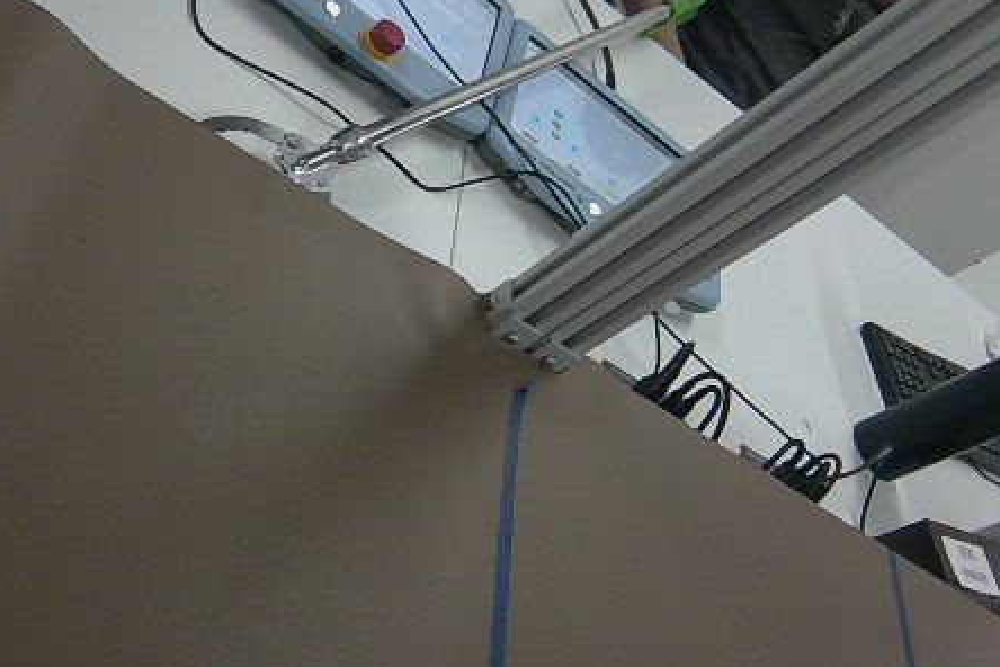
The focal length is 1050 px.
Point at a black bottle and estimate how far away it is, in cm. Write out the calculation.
Location: (987, 402)
Endpoints: (959, 377), (987, 441)
Apparent size = sqrt((987 - 959)^2 + (441 - 377)^2) = 70 px
Real size: about 6.8 cm
Distance from the camera = focal length * real size / apparent size = 1050 * 6.8 / 70 = 102.0 cm
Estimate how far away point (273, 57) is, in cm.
83.6
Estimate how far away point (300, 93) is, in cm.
83.7
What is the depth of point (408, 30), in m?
0.92
